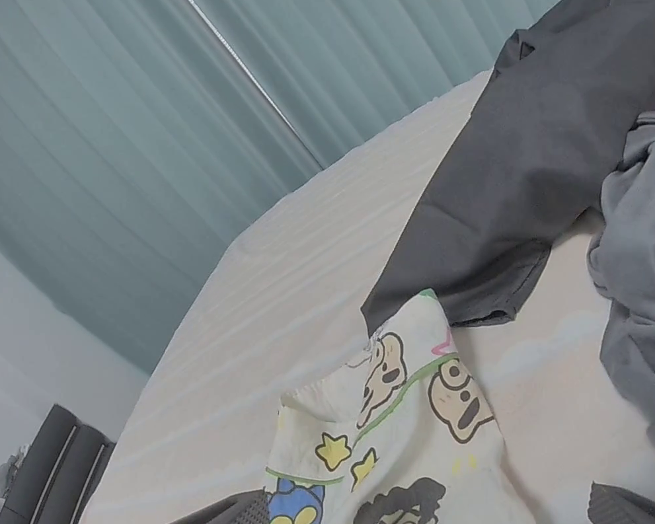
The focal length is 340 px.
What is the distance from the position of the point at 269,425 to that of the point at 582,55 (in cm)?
31.8

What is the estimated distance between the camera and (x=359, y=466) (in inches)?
5.30

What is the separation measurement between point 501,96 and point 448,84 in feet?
3.70

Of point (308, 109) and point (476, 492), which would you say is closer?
point (476, 492)

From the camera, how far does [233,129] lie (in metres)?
1.31

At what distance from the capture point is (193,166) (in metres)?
1.41

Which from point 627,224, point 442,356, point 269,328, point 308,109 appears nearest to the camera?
point 627,224

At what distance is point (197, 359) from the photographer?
1.692ft

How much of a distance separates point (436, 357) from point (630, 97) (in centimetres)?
16.8

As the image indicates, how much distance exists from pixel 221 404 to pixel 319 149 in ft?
3.66

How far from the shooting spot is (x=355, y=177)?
0.70 meters

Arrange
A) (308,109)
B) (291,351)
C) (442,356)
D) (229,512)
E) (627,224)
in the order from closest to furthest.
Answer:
(229,512) < (627,224) < (442,356) < (291,351) < (308,109)

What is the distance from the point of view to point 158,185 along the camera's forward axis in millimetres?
1469

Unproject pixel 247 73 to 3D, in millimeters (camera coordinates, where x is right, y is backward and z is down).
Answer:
(-307, -1198, -670)

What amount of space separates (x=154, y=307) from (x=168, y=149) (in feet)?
2.86

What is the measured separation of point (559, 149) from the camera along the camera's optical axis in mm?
142

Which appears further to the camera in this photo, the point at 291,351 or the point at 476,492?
the point at 291,351

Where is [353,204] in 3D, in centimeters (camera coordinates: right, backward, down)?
(4.0, -54.2, -9.0)

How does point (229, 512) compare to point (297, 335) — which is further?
point (297, 335)

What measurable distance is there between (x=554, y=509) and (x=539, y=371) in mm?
64

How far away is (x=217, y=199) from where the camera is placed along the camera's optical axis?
1466 millimetres

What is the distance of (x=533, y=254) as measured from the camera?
0.575 ft

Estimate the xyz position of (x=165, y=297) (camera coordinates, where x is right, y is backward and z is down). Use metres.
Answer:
(-0.861, -1.793, 0.162)
